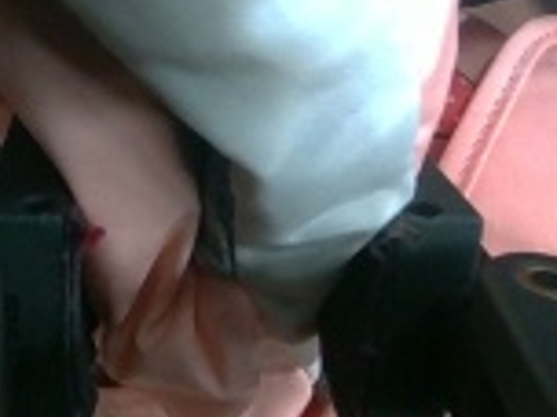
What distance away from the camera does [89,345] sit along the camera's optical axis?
86 mm

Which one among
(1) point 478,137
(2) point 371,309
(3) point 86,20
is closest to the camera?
(3) point 86,20

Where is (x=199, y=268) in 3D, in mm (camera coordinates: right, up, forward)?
(-9, -6, 84)

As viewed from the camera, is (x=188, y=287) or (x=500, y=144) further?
(x=500, y=144)

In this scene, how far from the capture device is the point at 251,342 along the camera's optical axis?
89 millimetres

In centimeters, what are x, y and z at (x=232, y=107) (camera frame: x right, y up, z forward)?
(-0.4, 0.8, 6.5)

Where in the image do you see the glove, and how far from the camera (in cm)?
(207, 221), 8.0 cm

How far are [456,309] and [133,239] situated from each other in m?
0.03

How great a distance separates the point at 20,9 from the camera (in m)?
0.07

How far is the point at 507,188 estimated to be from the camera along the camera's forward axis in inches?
3.88

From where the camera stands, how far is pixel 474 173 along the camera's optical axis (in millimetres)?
97

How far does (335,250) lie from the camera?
0.08 m

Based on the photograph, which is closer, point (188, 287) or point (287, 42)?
point (287, 42)

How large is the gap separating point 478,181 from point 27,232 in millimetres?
52

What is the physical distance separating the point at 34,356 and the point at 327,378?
32 millimetres

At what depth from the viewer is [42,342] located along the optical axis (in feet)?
0.26

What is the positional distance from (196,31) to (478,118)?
0.195ft

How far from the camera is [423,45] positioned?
2.90 inches
